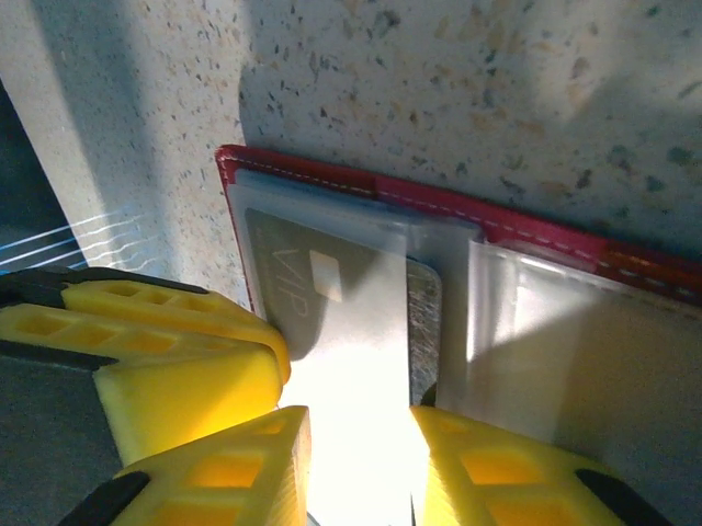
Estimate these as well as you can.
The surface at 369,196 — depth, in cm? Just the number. 8.5
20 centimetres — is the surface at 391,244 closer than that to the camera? yes
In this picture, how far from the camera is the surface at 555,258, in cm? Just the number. 6.0
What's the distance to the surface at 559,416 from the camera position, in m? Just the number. 0.070
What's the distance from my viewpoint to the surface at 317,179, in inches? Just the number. 3.7
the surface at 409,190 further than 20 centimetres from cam no
